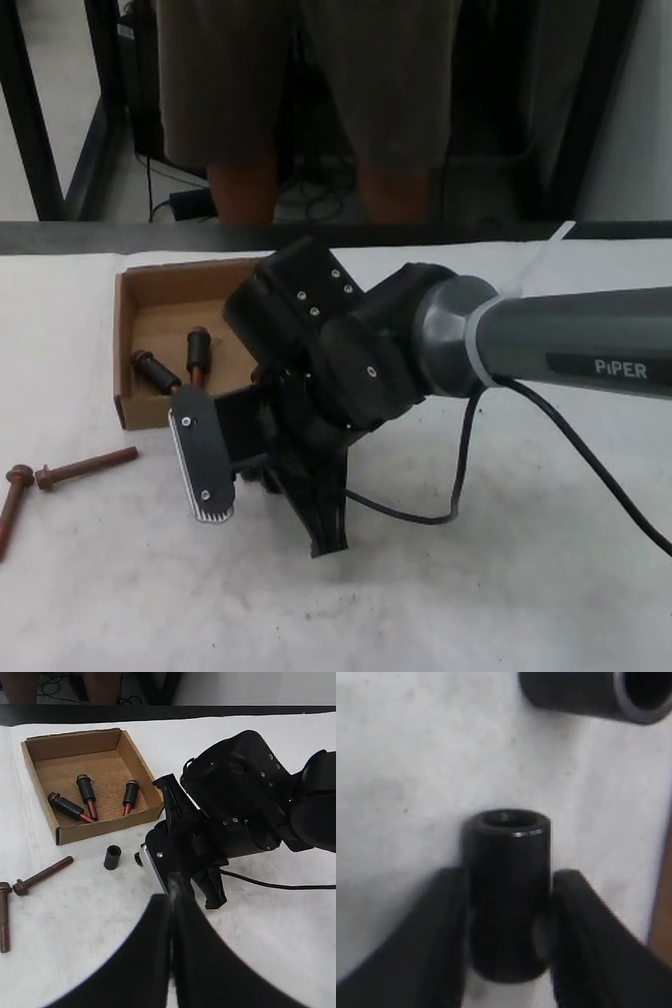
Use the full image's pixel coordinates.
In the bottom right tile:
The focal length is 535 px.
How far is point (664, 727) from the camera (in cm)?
13.9
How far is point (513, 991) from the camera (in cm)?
13.1
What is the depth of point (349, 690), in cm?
10.0
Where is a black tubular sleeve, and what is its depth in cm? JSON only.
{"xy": [509, 848], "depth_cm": 10.6}
